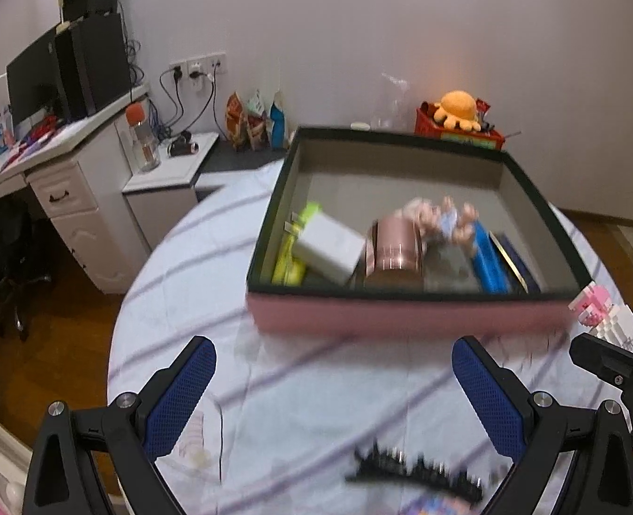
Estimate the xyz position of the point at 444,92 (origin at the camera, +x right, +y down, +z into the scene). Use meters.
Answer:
(0.522, -0.687, 0.969)

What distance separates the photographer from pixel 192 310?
0.219 metres

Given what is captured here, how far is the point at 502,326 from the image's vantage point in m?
0.187

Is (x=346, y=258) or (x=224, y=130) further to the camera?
(x=224, y=130)

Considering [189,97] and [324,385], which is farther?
[189,97]

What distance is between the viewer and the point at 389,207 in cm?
30.3

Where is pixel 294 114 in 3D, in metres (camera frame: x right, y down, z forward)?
(-0.096, -0.584, 1.077)

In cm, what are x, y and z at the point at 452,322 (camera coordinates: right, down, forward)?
(9.6, 4.7, 18.5)

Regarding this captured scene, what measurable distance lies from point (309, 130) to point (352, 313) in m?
0.239

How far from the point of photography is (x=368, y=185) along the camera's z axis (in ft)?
1.088

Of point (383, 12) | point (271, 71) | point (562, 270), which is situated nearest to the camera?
point (562, 270)

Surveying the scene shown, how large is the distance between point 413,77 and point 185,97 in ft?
3.075

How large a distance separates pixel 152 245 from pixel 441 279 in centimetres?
117.2

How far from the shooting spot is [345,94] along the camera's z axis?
101.2 cm

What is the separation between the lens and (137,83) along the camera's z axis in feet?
2.943

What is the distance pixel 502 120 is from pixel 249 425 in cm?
145.5

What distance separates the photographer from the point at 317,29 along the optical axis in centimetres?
81.6

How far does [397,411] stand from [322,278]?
0.121 meters

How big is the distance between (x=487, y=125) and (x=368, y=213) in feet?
3.352

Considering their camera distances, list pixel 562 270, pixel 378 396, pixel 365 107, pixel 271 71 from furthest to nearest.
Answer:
pixel 365 107, pixel 271 71, pixel 562 270, pixel 378 396

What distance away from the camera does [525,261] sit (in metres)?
0.251

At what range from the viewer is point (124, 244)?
2.992ft

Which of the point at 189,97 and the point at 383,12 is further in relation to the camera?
the point at 189,97
